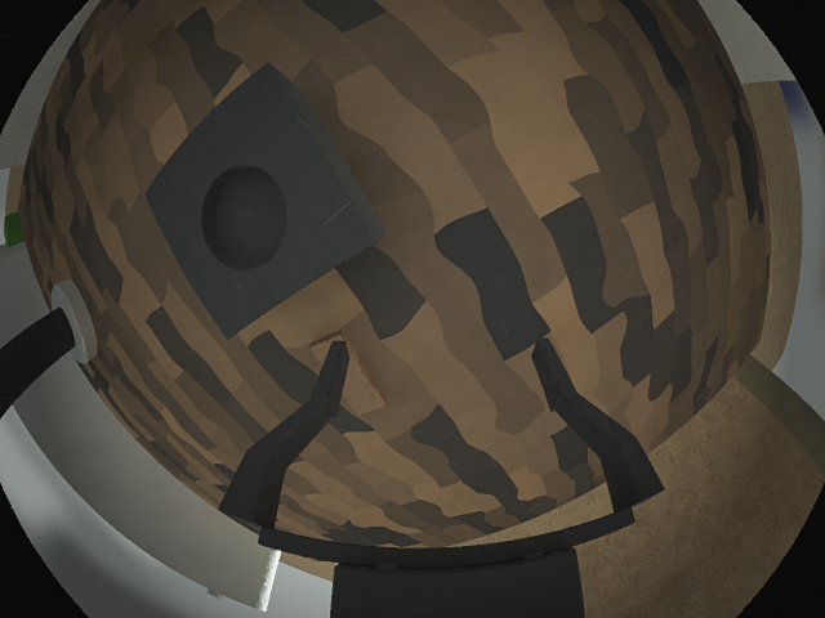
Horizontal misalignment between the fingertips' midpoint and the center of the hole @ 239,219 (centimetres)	9.4
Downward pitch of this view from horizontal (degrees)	67
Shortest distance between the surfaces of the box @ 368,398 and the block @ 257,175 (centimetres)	3.0
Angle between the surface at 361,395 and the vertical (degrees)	90
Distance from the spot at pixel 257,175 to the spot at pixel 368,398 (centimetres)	12.4
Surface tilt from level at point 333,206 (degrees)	0
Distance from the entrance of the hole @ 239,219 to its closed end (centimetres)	0.9
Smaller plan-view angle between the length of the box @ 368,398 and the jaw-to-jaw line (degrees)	66
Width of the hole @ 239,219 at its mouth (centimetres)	3.9
